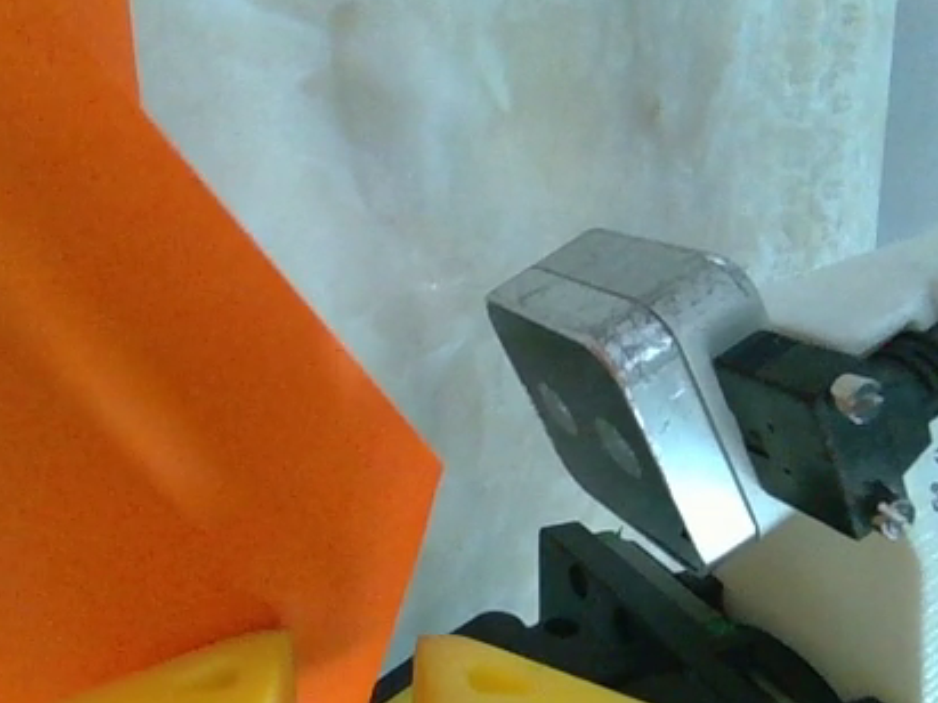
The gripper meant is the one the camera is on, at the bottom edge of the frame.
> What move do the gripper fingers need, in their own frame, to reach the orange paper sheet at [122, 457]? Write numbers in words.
One inch left, then one inch up, then zero inches back.
